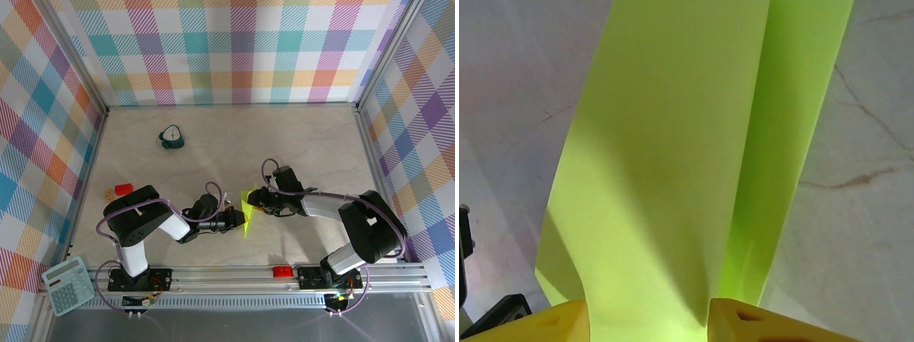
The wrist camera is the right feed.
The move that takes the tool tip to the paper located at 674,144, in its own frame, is 1 cm to the right, 4 cm up and 1 cm forward.
